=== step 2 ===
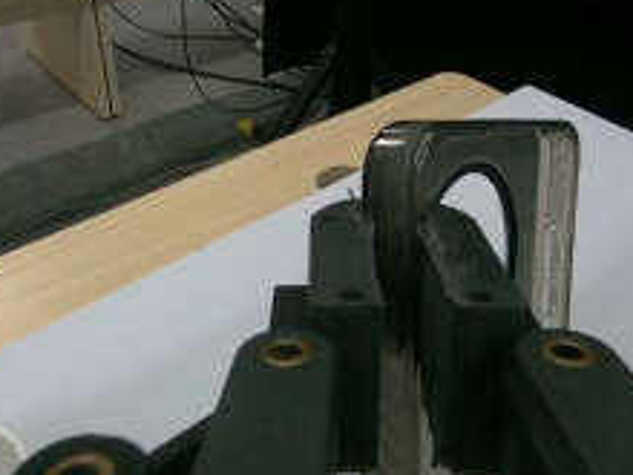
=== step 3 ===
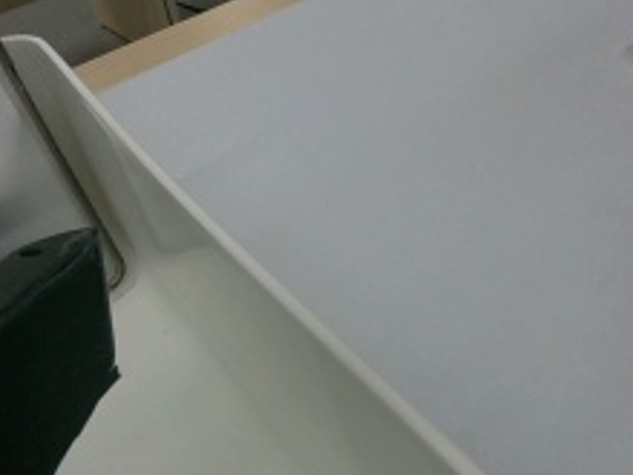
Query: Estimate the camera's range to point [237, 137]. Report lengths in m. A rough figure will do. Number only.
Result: 0.3
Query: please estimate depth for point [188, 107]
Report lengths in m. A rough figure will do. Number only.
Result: 0.4
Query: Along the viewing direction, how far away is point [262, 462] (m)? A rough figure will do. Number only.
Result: 0.2
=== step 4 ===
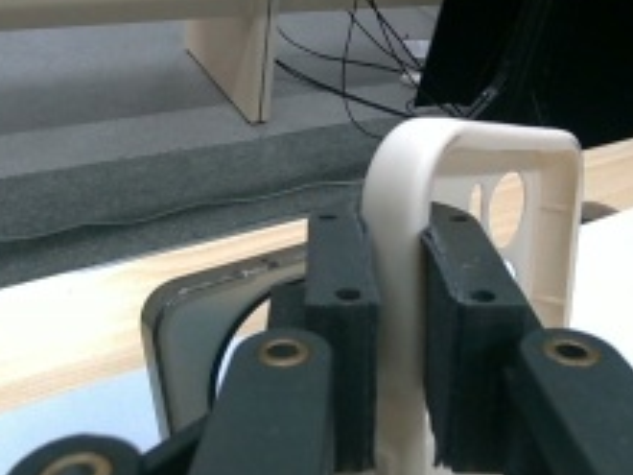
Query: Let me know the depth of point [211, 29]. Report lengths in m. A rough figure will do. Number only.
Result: 1.9
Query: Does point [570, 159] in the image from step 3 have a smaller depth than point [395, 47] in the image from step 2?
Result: yes
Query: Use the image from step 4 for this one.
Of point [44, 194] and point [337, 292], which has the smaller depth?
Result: point [337, 292]
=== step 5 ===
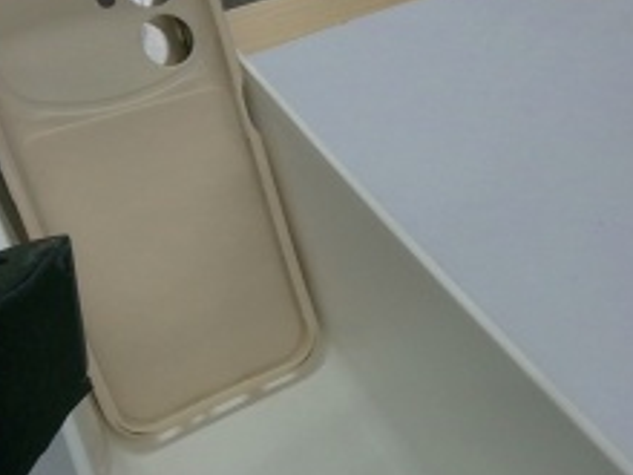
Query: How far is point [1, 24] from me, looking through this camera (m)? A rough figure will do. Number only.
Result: 0.2
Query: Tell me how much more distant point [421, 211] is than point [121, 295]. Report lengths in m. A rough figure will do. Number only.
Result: 0.1
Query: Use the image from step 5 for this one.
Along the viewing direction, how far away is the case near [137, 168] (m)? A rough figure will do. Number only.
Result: 0.2
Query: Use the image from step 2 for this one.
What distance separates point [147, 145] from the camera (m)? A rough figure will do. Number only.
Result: 1.7
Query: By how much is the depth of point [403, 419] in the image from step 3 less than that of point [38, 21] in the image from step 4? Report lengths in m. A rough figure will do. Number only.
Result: 1.3
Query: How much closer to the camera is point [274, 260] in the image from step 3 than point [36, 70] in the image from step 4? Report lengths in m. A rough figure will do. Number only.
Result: 1.6
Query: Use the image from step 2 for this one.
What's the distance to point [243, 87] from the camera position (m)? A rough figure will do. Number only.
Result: 1.9
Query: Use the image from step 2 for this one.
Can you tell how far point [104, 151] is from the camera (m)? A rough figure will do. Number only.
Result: 1.7
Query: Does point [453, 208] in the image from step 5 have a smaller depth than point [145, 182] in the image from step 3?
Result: no
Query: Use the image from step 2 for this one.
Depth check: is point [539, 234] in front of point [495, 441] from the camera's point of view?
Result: no
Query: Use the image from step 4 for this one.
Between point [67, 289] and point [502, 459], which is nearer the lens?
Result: point [502, 459]
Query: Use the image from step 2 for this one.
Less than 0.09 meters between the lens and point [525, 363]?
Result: yes
